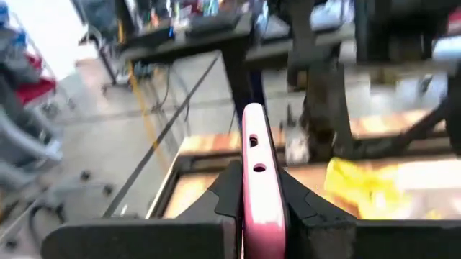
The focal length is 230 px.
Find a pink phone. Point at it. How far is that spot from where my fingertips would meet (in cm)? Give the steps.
Where the fingertips would meet: pixel (254, 172), depth ~ 11.0 cm
Pink phone: pixel (264, 236), depth ~ 6.2 cm
Ahead = object depth - fingertip depth = 6.2 - 11.0 = -4.8 cm
Right of the fingertips ~ -0.2 cm
Down from the fingertips ~ 0.9 cm
Straight-line distance = sqrt(ahead**2 + right**2 + down**2) = sqrt((-4.8)**2 + (-0.2)**2 + 0.9**2) = 4.9 cm
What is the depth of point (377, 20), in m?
0.21
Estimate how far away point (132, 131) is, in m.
2.51
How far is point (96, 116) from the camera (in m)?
3.10
